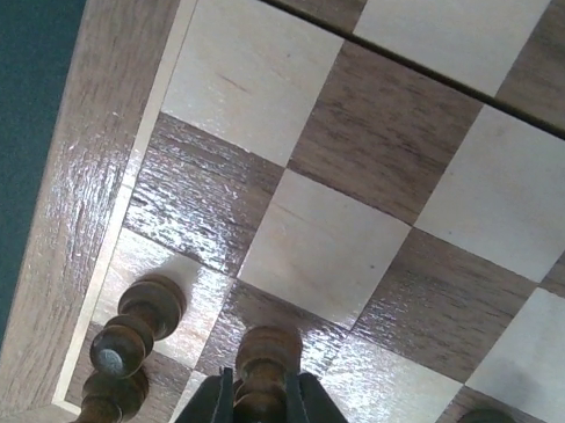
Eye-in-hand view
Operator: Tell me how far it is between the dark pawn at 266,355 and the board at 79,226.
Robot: 2.2in
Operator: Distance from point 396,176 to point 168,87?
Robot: 2.1in
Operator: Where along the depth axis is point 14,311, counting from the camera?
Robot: 4.7in
